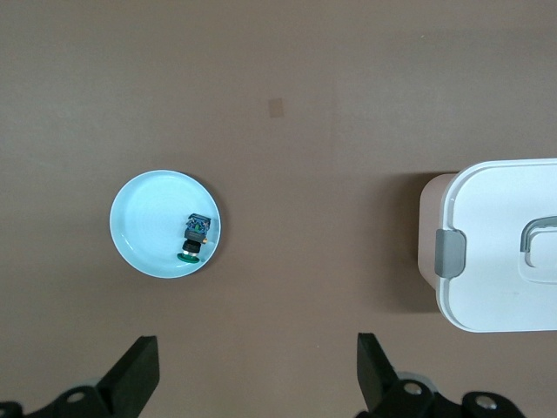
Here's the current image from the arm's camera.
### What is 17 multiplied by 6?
It's 102

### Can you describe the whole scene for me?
A light blue plate holding a small part with blue, black and green sections sits on a plain brownish surface. To the right is a container with a white lid and a grey latch, partly cut off by the edge of the photo. Two black gripper fingers reach in from the bottom.

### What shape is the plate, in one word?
Round

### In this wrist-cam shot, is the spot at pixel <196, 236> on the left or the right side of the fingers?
left

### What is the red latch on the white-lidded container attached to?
The latch is grey, not red, and it's attached to the container's left side.

